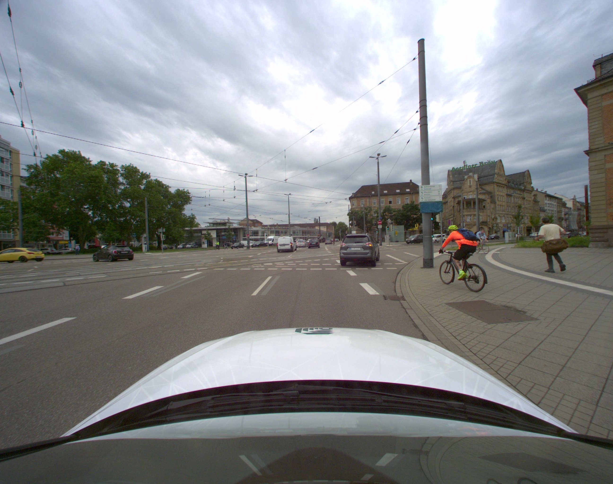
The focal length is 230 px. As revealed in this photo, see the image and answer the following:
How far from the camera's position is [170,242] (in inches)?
2520

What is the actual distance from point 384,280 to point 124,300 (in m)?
7.58

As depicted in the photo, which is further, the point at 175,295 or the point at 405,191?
the point at 405,191

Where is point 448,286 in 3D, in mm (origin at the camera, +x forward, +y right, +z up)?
(6564, 3931, -1288)

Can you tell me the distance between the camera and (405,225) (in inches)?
2659

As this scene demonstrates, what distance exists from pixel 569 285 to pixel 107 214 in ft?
204

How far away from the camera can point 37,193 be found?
1631 inches

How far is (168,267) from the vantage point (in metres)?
12.9

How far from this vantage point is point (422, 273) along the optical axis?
354 inches

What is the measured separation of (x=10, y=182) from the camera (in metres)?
46.3

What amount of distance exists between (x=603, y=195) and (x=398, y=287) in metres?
19.1

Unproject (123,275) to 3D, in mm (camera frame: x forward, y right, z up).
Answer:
(9776, -8000, -1469)

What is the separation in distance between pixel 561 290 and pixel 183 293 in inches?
376

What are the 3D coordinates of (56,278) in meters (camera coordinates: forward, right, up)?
(9.58, -10.63, -1.56)

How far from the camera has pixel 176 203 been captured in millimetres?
62262

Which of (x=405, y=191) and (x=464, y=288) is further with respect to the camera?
(x=405, y=191)

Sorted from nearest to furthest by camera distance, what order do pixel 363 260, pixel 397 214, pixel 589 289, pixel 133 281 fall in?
pixel 589 289 → pixel 133 281 → pixel 363 260 → pixel 397 214

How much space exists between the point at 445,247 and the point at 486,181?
95.5 meters

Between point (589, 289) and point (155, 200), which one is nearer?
point (589, 289)

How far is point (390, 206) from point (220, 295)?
221 feet

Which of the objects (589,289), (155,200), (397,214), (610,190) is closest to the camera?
(589,289)

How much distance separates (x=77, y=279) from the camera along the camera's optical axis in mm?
9073

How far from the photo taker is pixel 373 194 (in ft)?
253
